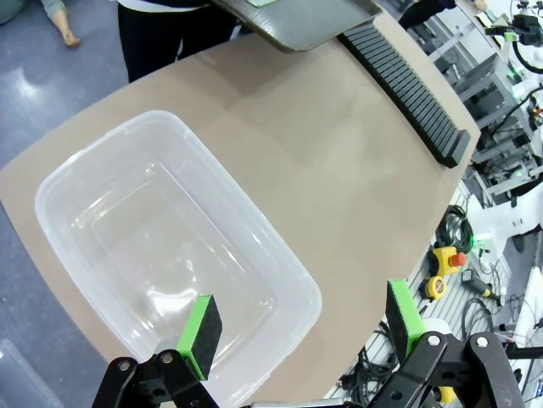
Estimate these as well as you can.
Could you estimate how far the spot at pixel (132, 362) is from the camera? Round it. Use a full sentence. The spot at pixel (132, 362) appears at a camera distance of 10cm.
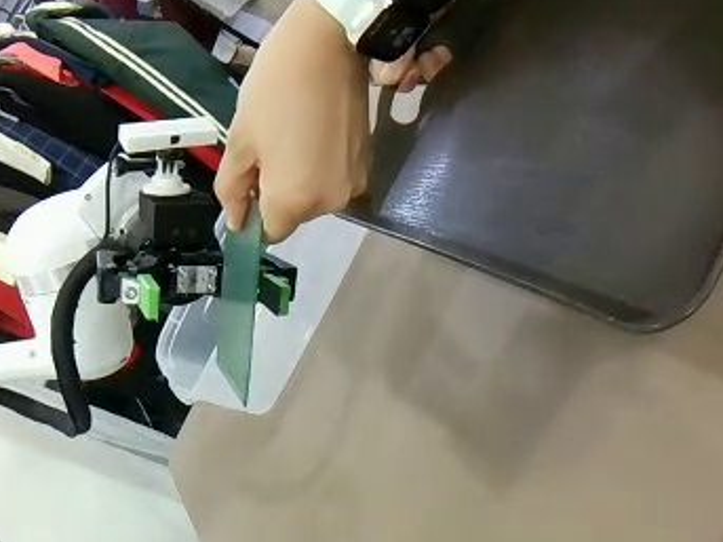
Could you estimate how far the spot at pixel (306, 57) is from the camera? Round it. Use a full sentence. The spot at pixel (306, 57) appears at a camera distance of 42cm.
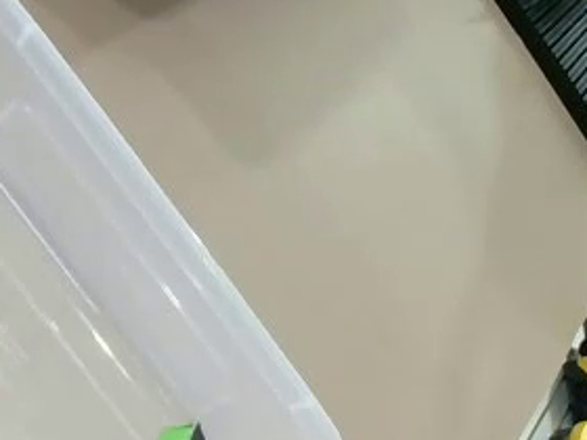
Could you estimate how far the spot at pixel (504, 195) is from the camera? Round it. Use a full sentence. The spot at pixel (504, 195) appears at a camera distance of 68cm.
